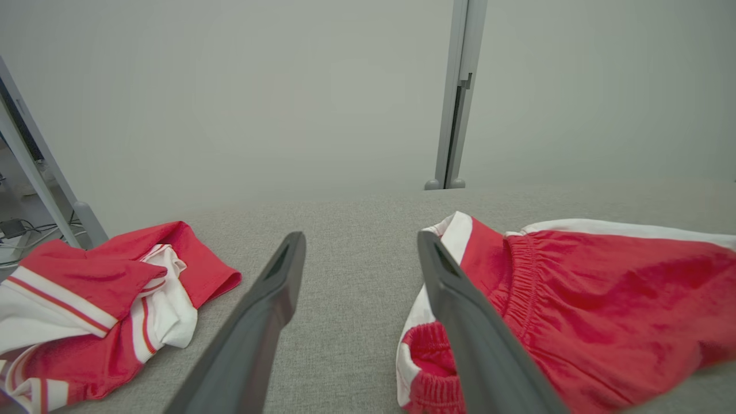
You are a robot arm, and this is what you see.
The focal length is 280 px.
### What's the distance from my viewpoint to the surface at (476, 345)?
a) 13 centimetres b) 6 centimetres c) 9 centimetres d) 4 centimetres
b

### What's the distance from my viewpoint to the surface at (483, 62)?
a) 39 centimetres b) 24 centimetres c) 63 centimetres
c

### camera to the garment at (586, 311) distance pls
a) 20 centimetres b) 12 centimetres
a

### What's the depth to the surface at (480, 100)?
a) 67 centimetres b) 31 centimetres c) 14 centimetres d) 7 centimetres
a

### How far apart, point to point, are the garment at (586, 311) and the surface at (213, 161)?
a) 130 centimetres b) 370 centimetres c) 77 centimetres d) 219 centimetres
c

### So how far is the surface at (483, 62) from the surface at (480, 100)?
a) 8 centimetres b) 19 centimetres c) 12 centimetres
a

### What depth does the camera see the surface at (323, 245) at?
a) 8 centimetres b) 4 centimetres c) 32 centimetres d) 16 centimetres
c

